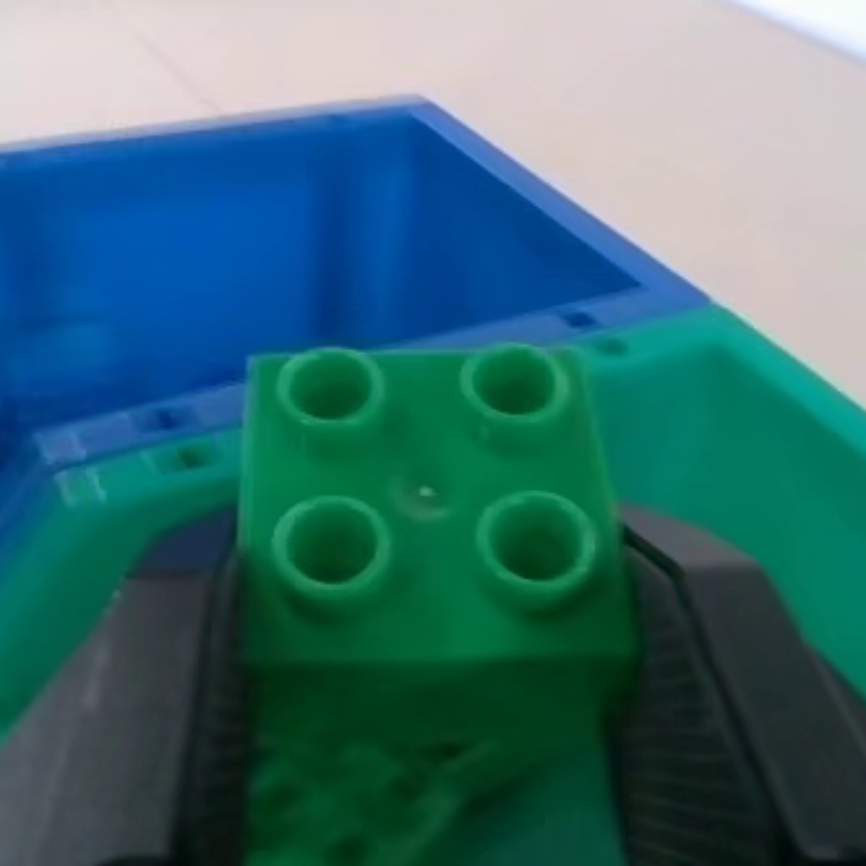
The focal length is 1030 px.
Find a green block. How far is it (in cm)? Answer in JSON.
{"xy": [426, 512], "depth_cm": 8.6}
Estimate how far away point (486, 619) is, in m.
0.080
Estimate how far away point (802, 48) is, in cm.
62.5
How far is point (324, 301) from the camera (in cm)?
29.2
